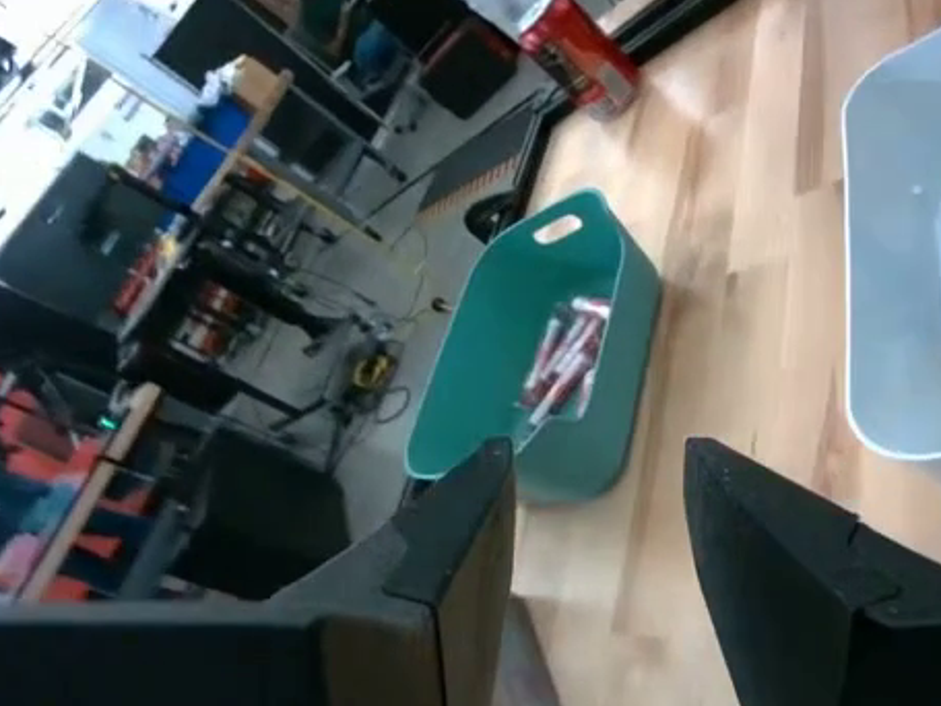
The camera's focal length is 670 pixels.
For the fingertips to be even with the white bin at <935, 124>, the arm must advance 22 cm.
To reach the white bin at <935, 124>, the hand has to go right.
To reach the green bin at <527, 277>, the hand has to go left.
